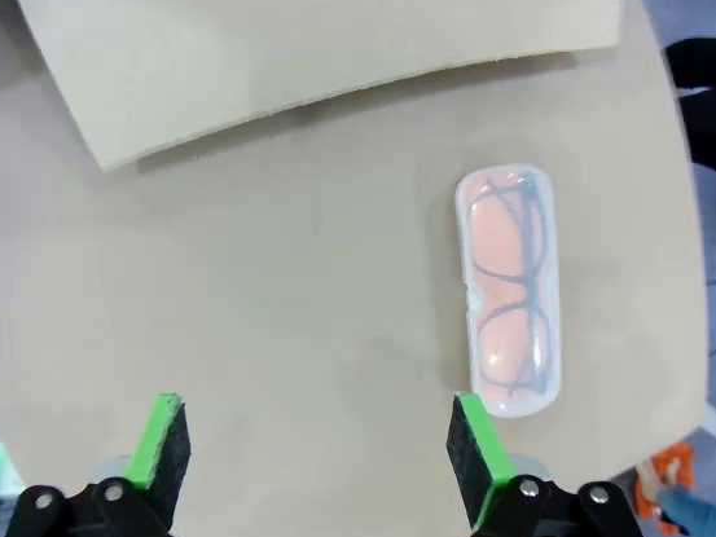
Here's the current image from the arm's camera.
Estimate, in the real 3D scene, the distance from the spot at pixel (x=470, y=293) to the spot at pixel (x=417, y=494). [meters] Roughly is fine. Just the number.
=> 0.16
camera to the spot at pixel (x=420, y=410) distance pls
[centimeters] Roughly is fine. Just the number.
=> 31
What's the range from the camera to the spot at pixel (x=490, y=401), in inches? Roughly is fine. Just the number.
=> 12
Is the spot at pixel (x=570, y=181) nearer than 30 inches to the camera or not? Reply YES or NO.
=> YES
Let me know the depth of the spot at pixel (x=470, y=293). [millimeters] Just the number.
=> 299
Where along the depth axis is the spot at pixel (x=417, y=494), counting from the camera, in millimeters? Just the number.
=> 324
